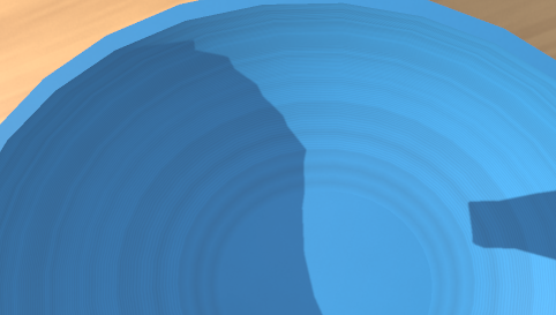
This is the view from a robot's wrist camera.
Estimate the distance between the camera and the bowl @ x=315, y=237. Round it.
It's about 14 centimeters away.

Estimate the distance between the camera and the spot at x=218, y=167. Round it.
It's about 13 centimeters away.

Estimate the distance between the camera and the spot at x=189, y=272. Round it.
It's about 15 centimeters away.

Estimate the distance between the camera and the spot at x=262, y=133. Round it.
It's about 13 centimeters away.

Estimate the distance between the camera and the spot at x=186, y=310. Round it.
It's about 15 centimeters away.

